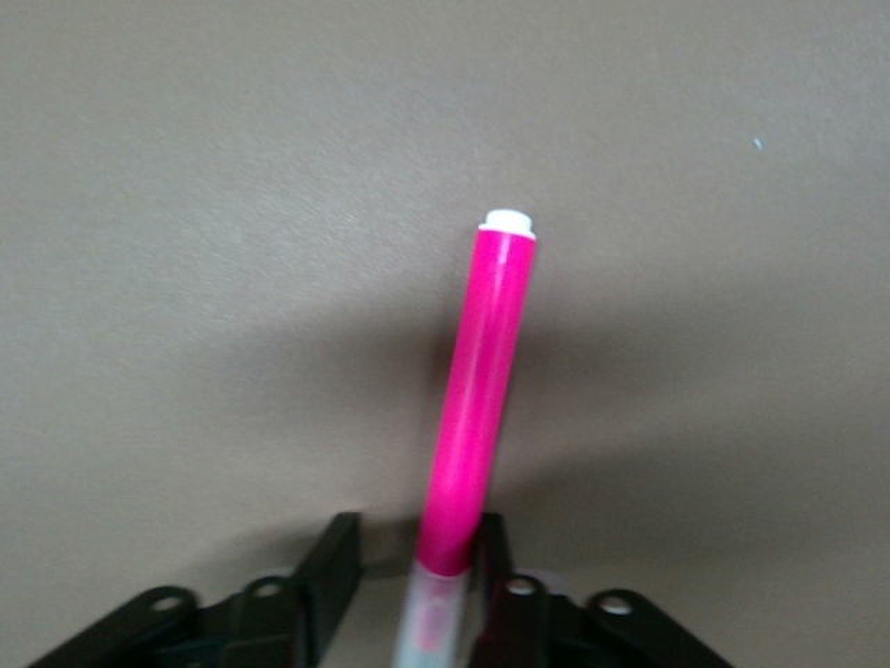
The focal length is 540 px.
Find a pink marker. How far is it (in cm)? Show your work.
Pixel: (505, 240)
Edges: (438, 435), (494, 446)
Span in the image = sqrt((494 - 438)^2 + (446 - 435)^2) = 57 px
Physical span: about 1.4 cm
Distance from the camera = focal length * physical span / span in the image = 540 * 1.4 / 57 = 13.3 cm
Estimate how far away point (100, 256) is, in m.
0.14
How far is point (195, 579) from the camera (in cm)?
15.0
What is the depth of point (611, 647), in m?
0.10
